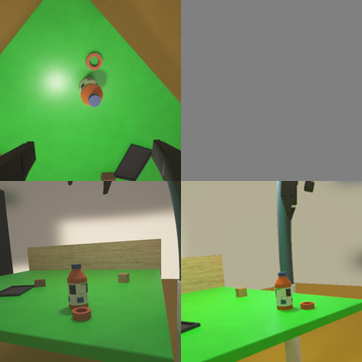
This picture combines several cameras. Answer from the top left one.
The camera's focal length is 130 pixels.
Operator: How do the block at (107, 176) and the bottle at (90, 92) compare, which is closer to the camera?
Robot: The bottle is closest.
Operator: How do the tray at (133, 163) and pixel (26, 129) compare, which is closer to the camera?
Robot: Pixel (26, 129) is closest.
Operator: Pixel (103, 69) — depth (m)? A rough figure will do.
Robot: Close to 0.44 m.
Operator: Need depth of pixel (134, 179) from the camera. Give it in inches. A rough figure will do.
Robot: 24 in, roughly.
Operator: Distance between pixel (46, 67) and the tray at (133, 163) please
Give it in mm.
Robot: It's about 533 mm.
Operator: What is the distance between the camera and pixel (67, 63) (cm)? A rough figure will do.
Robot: Somewhere near 42 cm.
